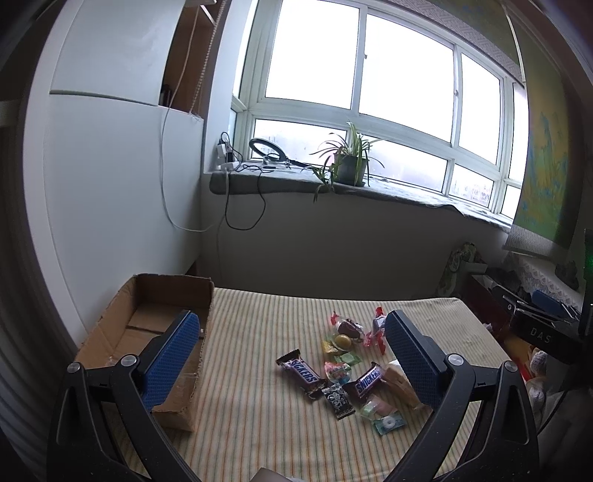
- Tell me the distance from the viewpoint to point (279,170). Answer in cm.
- 99.6 cm
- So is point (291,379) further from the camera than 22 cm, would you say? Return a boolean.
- True
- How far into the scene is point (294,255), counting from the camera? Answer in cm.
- 85.7 cm
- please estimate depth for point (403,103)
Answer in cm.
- 129.6 cm
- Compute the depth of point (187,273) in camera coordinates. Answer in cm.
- 83.9 cm
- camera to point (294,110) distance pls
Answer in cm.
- 131.2 cm
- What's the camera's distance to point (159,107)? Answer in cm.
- 38.6 cm
